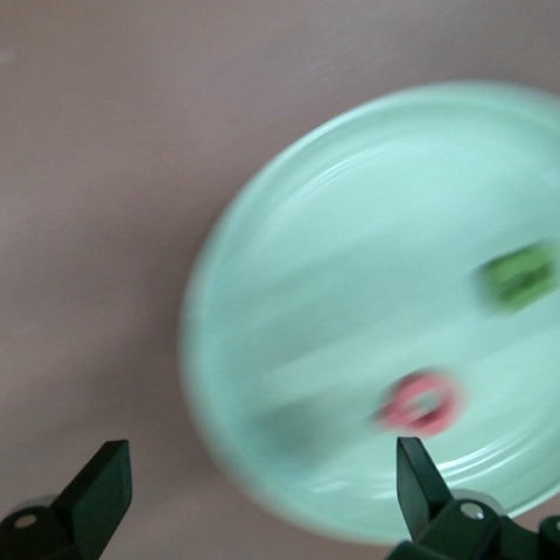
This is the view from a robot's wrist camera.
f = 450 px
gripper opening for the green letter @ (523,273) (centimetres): 3.2
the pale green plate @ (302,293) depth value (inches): 7.8
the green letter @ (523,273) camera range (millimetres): 198
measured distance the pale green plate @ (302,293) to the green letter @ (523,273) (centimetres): 9.8
